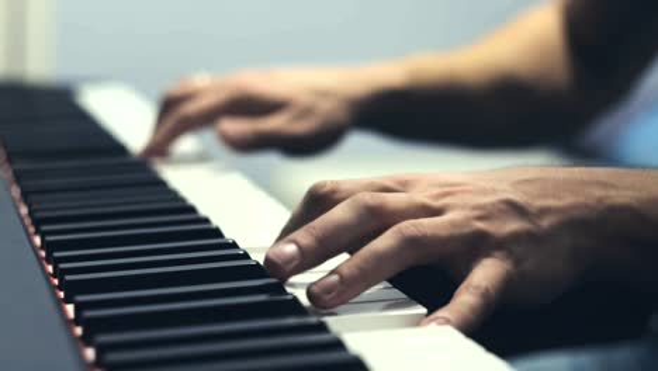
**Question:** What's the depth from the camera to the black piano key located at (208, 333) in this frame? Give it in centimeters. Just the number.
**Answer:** 76.6

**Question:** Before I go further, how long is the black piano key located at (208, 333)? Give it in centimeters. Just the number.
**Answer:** 9.0

